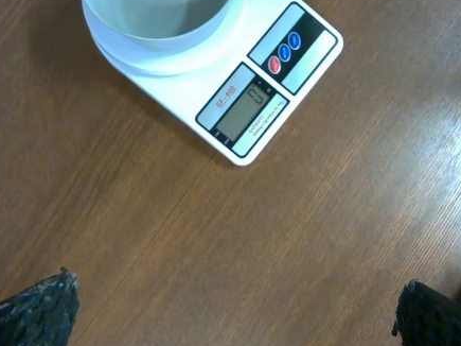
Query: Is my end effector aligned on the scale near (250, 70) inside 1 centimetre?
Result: no
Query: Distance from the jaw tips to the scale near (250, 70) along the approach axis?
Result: approximately 24.3 centimetres
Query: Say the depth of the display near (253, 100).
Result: approximately 30.4 centimetres
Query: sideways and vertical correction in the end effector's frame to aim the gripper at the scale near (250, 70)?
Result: right: 0.6 centimetres, up: 2.2 centimetres
